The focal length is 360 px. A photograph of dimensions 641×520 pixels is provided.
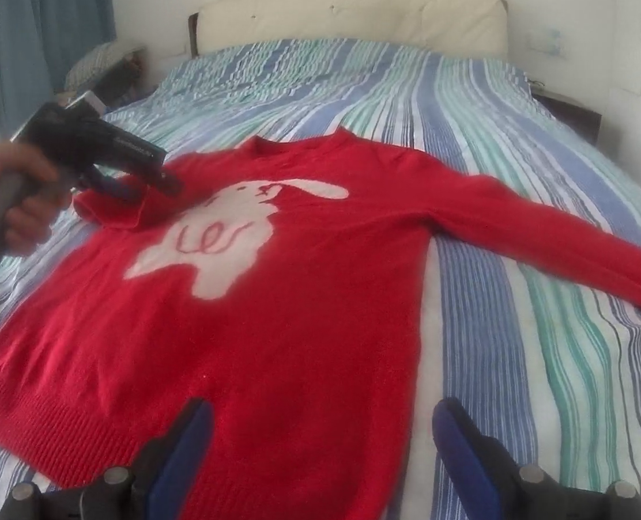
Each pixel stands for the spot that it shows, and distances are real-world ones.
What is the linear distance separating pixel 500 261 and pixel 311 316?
156 mm

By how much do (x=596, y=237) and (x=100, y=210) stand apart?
0.534 metres

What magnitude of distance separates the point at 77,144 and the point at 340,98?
0.852 meters

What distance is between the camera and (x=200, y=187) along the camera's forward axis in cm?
40.1

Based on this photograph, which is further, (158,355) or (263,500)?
(158,355)

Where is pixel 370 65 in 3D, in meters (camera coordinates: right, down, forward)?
(0.202, -0.806, 1.288)

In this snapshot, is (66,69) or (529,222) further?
(66,69)

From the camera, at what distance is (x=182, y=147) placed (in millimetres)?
581

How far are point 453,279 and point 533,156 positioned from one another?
1.092 feet

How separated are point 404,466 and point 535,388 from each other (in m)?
0.087

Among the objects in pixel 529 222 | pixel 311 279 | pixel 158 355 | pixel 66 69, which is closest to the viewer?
pixel 158 355

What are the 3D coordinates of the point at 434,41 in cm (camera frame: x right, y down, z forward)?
(52.0, -104.0, 136.3)

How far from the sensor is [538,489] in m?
0.056

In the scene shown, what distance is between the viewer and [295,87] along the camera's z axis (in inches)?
44.15

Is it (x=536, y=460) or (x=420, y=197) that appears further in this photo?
(x=420, y=197)

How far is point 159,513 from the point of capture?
0.059 meters

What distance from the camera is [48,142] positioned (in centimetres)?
20.6

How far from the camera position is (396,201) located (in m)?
0.328

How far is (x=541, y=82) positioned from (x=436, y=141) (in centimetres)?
154.7

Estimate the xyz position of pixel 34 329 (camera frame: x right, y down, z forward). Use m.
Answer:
(-0.243, 0.049, 0.224)

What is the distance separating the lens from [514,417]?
0.150 meters

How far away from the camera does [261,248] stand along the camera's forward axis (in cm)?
28.1

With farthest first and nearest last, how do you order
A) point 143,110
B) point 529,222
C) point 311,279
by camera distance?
1. point 143,110
2. point 529,222
3. point 311,279
